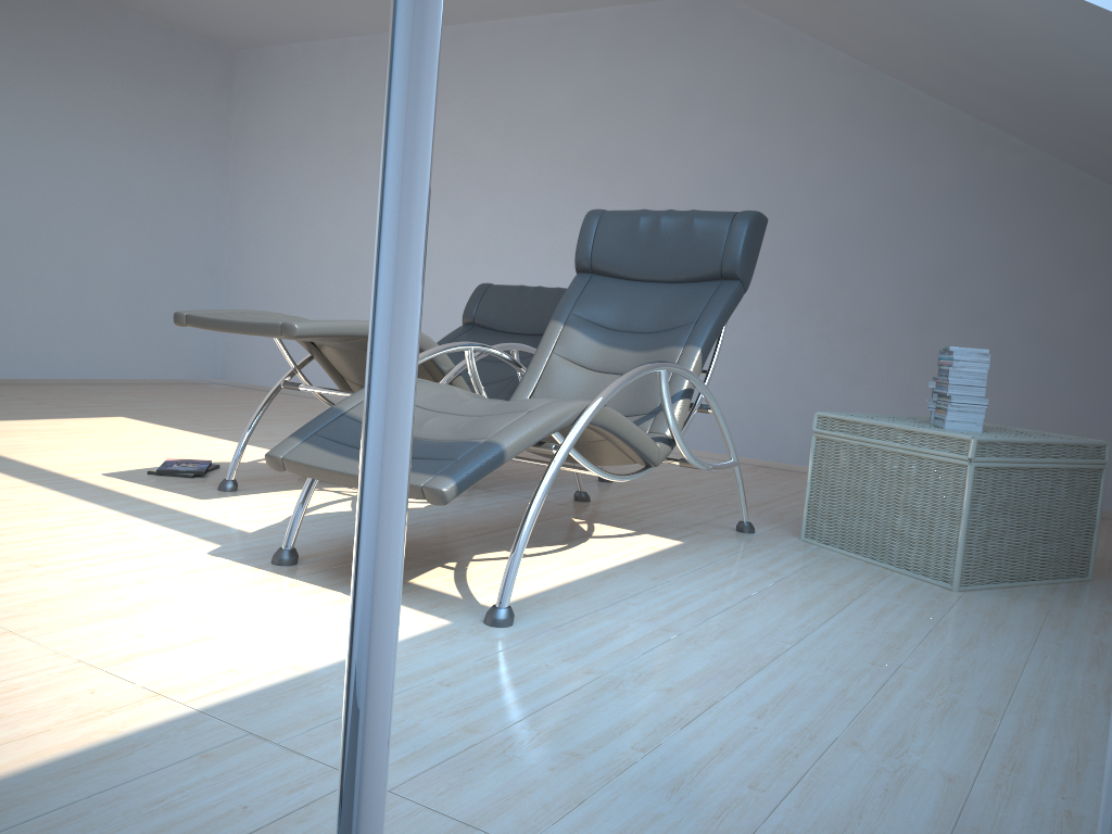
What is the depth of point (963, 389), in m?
3.37
